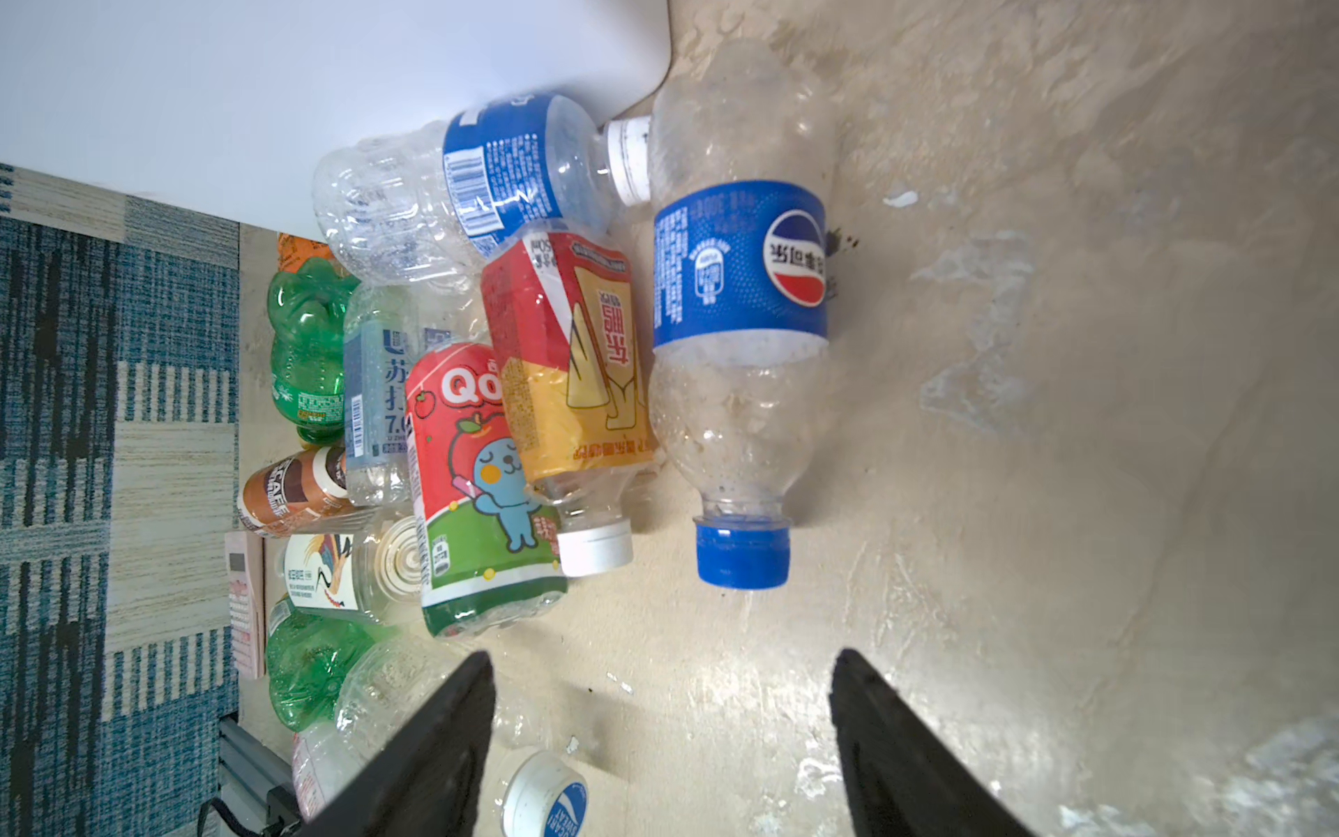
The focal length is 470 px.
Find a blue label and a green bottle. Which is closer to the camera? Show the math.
Blue label: at (741, 274), depth ≈ 13.5 cm
Green bottle: at (309, 294), depth ≈ 29.7 cm
Compare the depths: 13.5 < 29.7
Answer: blue label
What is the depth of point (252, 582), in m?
0.515
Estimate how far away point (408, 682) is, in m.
0.252
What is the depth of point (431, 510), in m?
0.202
